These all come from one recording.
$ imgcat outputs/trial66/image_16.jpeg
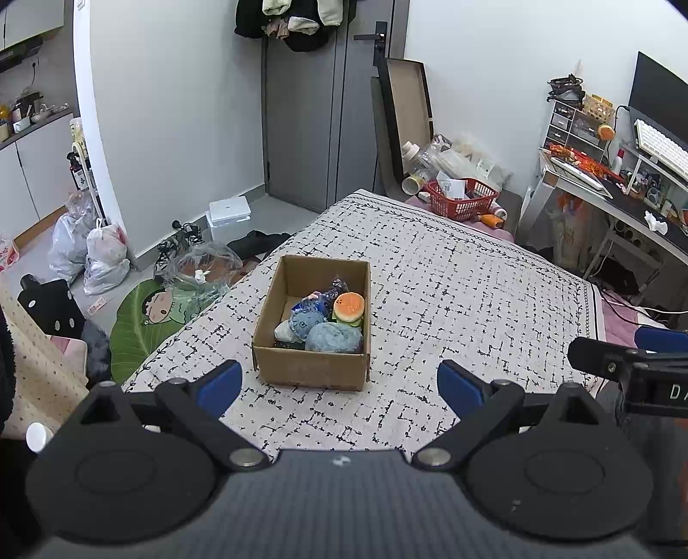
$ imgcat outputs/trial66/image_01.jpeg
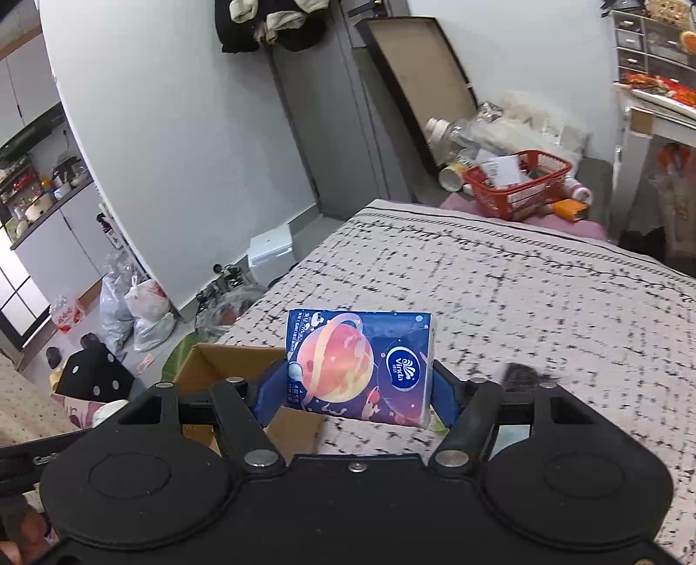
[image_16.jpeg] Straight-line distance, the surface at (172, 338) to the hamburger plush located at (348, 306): 31.8 cm.
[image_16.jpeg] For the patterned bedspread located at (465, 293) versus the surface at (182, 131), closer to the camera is the patterned bedspread located at (465, 293).
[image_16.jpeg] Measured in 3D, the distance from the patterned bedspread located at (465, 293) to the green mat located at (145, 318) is 113.8 cm.
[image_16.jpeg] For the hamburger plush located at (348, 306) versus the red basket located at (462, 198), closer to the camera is the hamburger plush.
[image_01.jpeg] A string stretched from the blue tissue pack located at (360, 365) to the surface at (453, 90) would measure 93.5 cm.
